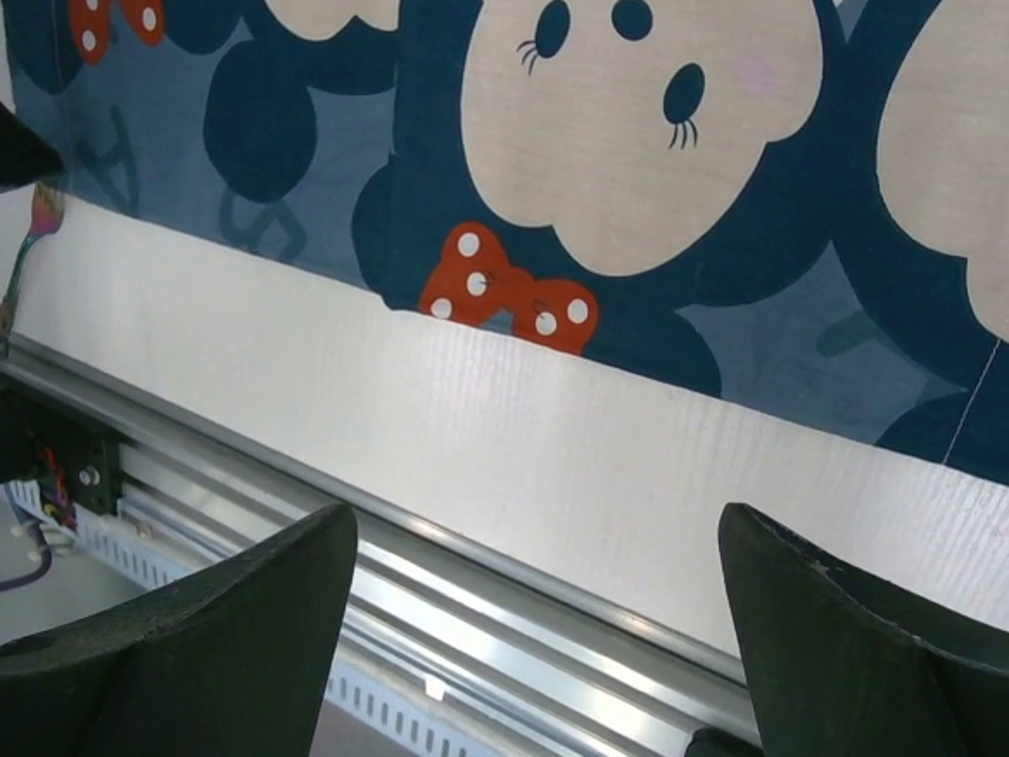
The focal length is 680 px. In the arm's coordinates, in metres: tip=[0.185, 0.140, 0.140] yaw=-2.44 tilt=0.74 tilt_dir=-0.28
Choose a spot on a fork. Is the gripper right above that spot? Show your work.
Fork: pixel (47, 206)
Going straight down, the gripper lands at: (693, 391)
Error right in the image ≈ -0.412 m
Error up in the image ≈ 0.072 m
Image right, in the arm's axes = (cos(yaw), sin(yaw)) = (cos(-2.44), sin(-2.44)) = (-0.764, -0.645)
Image up, in the arm's axes = (-sin(yaw), cos(yaw)) = (0.645, -0.764)
Move = error right · image right + error up · image up = -0.412 · (-0.764, -0.645) + 0.072 · (0.645, -0.764) = (0.361, 0.211) m
New position = tip + move = (0.185, 0.140) + (0.361, 0.211) = (0.546, 0.351) m
Length of the move = √(0.361² + 0.211²) = 0.418 m
Lined up (within 0.02 m)? 0.418 ≥ 0.02, so no
